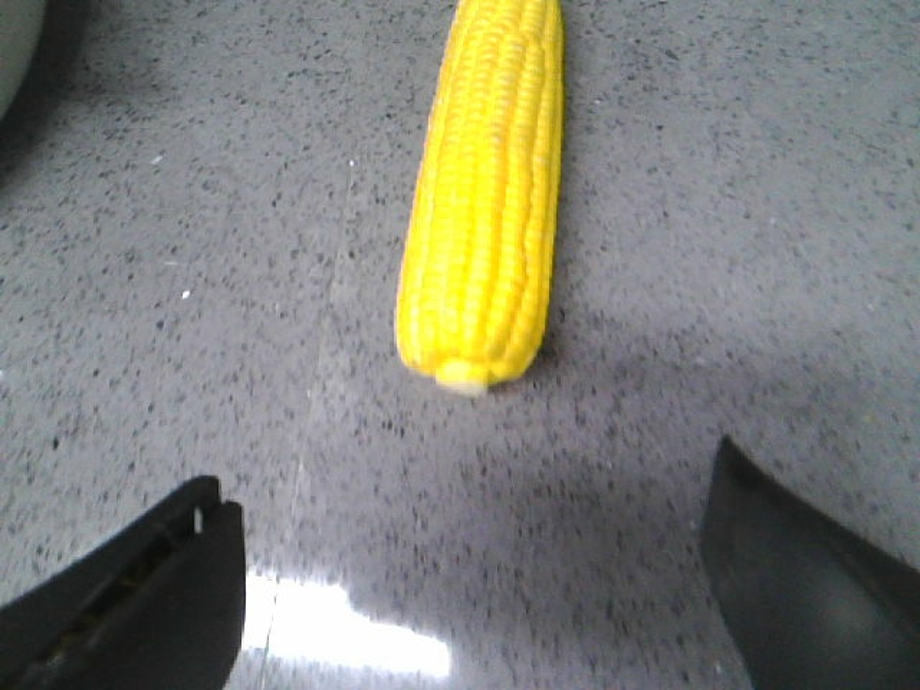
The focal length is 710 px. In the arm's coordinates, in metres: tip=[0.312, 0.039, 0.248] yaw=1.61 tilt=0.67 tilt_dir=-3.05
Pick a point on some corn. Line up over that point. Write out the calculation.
Corn: at (477, 259)
Spot straight below the gripper: (490, 541)
Gap right in the picture ≈ 0.000 m
Gap up in the picture ≈ 0.085 m
Picture right, in the arm's axes = (cos(yaw), sin(yaw)) = (cos(1.61), sin(1.61)) = (-0.039, 0.999)
Picture up, in the arm's axes = (-sin(yaw), cos(yaw)) = (-0.999, -0.039)
Move = gap right · picture right + gap up · picture up = 0.000 · (-0.039, 0.999) + 0.085 · (-0.999, -0.039) = (-0.085, -0.003) m
Target = tip + move = (0.312, 0.039) + (-0.085, -0.003) = (0.227, 0.036) m
Distance to move = √((-0.085)² + (-0.003)²) = 0.085 m
Lined up to begin with (within 0.02 m)? 0.085 ≥ 0.02, so no
